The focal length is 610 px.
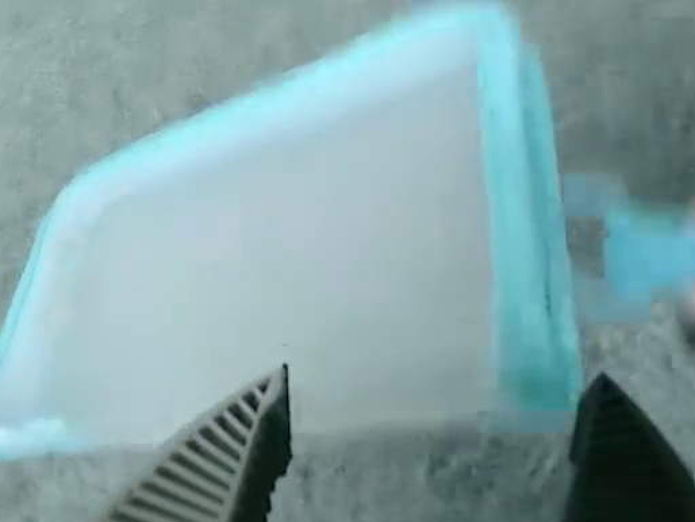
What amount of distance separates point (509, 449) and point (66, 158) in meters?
0.223

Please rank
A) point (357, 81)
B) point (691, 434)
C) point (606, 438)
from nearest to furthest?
1. point (606, 438)
2. point (691, 434)
3. point (357, 81)

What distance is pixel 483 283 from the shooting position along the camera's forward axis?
0.641 feet

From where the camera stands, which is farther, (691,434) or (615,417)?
(691,434)

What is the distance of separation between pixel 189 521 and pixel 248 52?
228mm

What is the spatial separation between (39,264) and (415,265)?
0.527 ft

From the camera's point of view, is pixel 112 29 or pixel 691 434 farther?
pixel 112 29

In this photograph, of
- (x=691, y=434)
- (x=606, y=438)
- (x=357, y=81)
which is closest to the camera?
(x=606, y=438)

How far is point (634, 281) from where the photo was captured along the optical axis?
116mm

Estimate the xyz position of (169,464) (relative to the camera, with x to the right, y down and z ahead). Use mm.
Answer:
(-28, 33, 97)

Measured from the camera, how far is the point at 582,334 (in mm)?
193

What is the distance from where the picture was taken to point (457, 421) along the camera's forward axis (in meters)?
0.192

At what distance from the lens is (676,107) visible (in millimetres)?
210

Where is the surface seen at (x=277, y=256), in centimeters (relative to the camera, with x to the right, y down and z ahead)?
(-2.6, -0.2, 22.4)

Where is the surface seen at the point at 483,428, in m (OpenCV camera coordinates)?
(0.043, 0.053, 0.191)

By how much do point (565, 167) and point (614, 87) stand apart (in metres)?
0.035

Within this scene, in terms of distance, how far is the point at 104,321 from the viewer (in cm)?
23.9

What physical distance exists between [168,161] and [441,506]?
174mm

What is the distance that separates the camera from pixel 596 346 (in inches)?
7.50

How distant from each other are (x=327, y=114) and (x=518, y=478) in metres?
0.150

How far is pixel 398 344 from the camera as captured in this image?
7.88 inches

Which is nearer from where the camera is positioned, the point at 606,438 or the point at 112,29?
the point at 606,438

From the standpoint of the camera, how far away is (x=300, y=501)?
19.7 cm
